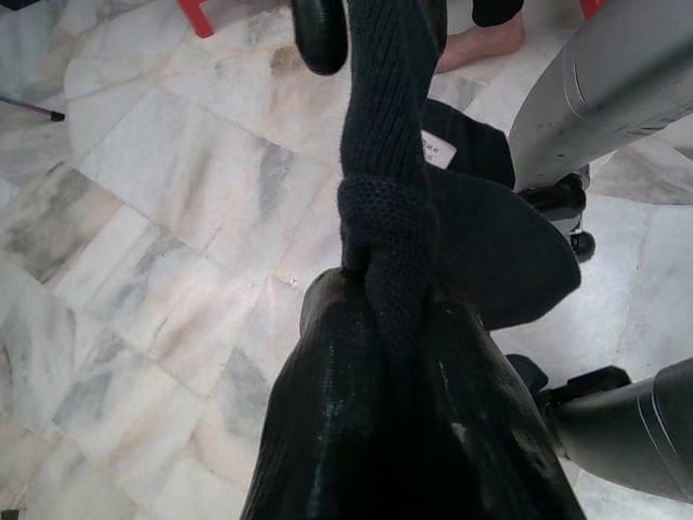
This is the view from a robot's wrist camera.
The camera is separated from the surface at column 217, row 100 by 1097 millimetres.
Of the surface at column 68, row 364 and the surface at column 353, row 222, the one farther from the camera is the surface at column 68, row 364.
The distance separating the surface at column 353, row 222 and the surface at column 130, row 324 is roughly 1088 millimetres.
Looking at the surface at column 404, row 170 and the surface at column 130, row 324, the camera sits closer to the surface at column 404, row 170.
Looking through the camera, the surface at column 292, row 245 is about 953 millimetres away.
